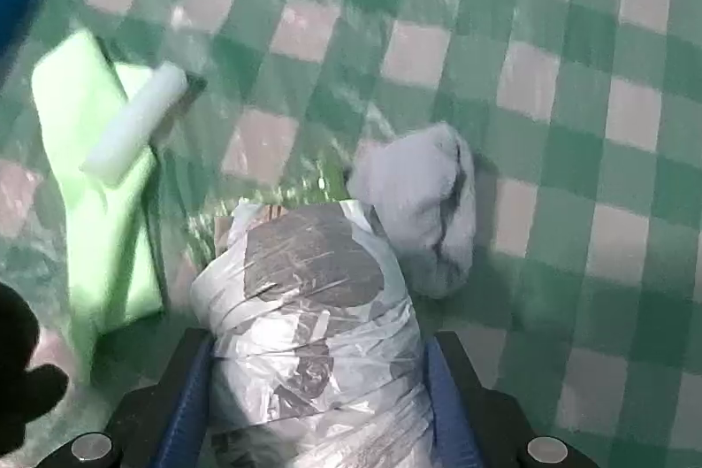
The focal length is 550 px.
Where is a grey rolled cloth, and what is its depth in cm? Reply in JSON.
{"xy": [426, 203], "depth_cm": 19.4}
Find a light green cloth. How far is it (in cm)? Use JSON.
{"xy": [95, 194], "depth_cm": 24.2}
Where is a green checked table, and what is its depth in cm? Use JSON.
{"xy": [652, 167], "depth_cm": 23.2}
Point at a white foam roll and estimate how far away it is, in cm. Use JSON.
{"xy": [139, 123], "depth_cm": 25.1}
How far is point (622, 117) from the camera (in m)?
0.240
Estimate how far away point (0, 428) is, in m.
0.119
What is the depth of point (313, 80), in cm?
26.4
